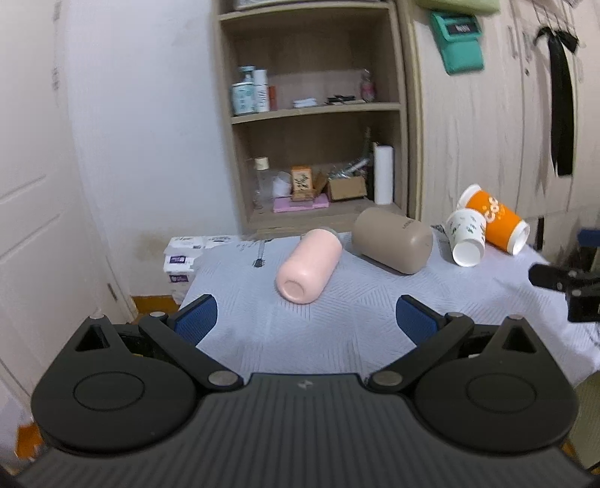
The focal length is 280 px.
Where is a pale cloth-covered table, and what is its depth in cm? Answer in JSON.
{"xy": [337, 330], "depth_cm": 30.2}
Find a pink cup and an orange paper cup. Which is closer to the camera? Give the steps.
Pink cup: at (309, 265), depth ≈ 34.0 cm
Orange paper cup: at (495, 222), depth ≈ 39.8 cm
Comparison: 34.0 < 39.8
Closer: pink cup
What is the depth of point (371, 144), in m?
0.96
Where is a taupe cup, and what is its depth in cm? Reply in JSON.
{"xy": [393, 240], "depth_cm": 36.6}
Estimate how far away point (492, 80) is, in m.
0.57
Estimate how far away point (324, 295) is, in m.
0.36
